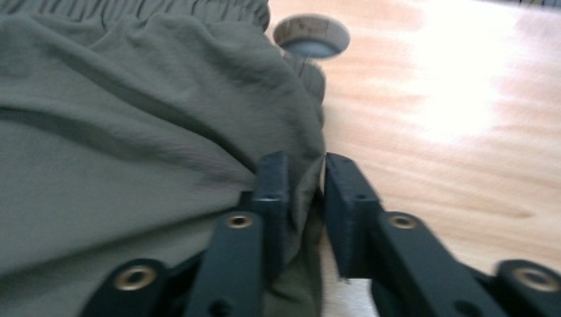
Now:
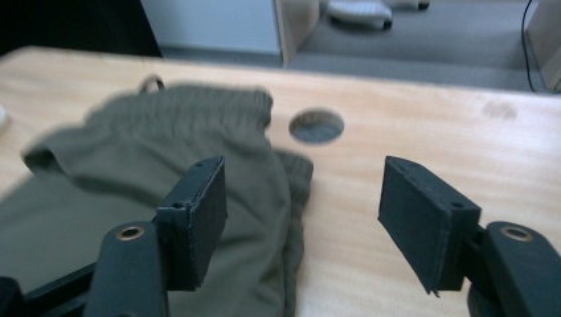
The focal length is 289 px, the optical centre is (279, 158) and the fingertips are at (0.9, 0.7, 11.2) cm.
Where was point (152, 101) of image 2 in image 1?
out of view
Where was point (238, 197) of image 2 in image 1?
[220, 139]
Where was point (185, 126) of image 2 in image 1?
[128, 11]
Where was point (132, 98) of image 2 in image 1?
out of view
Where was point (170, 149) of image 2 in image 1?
[101, 51]
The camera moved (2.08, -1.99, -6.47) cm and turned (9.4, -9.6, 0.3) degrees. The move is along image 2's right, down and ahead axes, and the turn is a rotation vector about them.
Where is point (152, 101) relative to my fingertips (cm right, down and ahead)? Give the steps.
Same point in image 1: out of view, so can't triangulate
Depth by eye ≈ 23.5 cm
Right of the camera = (x − centre x) × depth / focal length = (152 − 279) × 23.5 / 289 = -10.3 cm
Down from the camera = (y − centre y) × depth / focal length = (101 − 158) × 23.5 / 289 = -4.6 cm
Offset = (right, down, depth) − fingertips = (-10.3, -4.6, 23.5) − (0.9, 0.7, 11.2) = (-11.2, -5.3, 12.3) cm
Would the fingertips close on that exact spot? no
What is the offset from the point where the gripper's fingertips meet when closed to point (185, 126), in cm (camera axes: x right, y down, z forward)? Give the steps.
Same point in image 1: (128, 11)
Lens distortion: small
Without the rotation = (128, 11) rotated by (-9.4, 9.6, -0.3) degrees = (192, 75)
Parallax in y = 75 − 126 = -51 px
Pixels from centre = 75 − 158 = -83 px
Depth = (focal length × move down − pixels from centre × move ahead) / parallax = (289 × (-1.99) − (-83) × (-6.47)) / (-51) = (-575.11 − 537.01) / (-51) = -1112.12 / (-51) = 21.8 cm
Right of the camera = (x − centre x) × depth / focal length = (185 − 279) × 21.8 / 289 = -7.1 cm
Down from the camera = (y − centre y) × depth / focal length = (126 − 158) × 21.8 / 289 = -2.4 cm
Offset = (right, down, depth) − fingertips = (-7.1, -2.4, 21.8) − (0.9, 0.7, 11.2) = (-8.0, -3.1, 10.6) cm
Would the fingertips close on that exact spot? no
